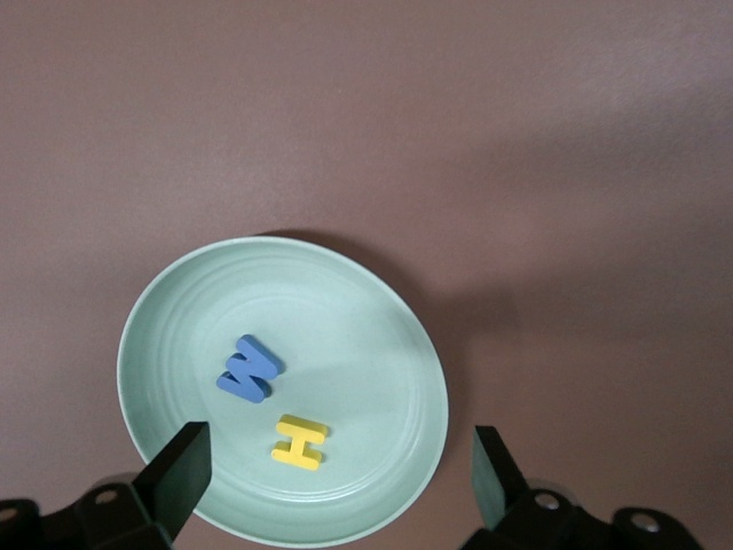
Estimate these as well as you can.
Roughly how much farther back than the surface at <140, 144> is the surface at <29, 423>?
about 5.9 cm
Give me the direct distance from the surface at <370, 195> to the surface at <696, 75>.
about 17.2 cm
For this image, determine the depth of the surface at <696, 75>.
about 21.6 cm
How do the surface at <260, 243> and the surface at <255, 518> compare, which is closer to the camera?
the surface at <260, 243>
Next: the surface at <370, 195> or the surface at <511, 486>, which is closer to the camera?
the surface at <511, 486>
